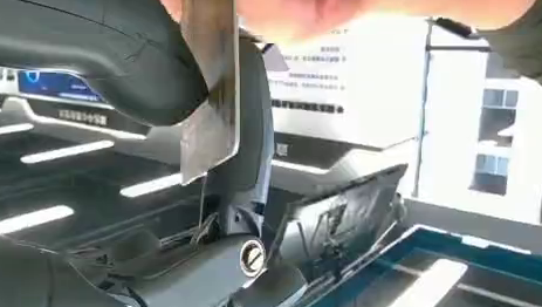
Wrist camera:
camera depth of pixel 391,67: 577 cm
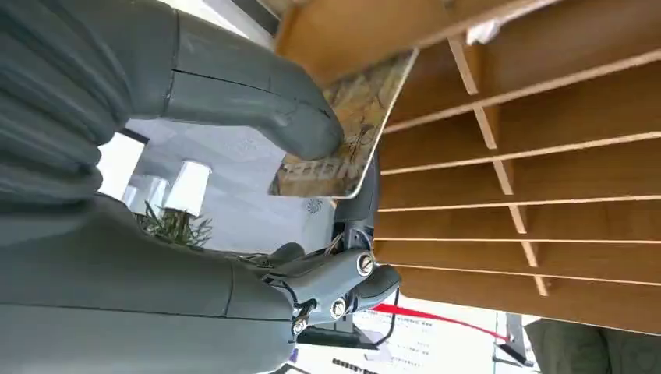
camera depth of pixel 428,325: 542 cm
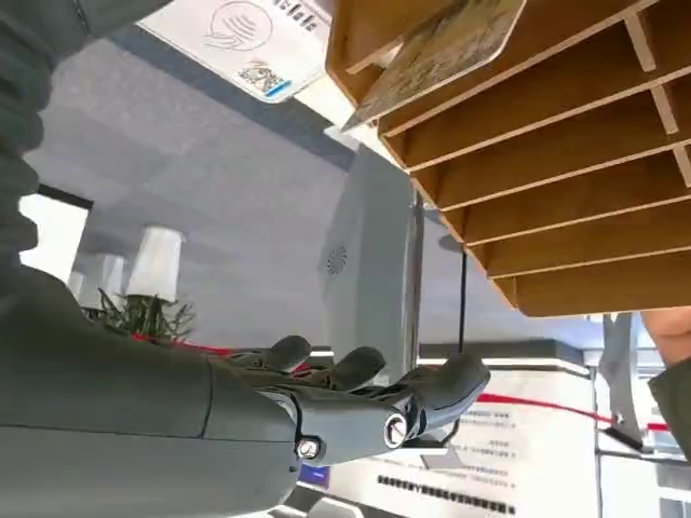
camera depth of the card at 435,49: 14 cm
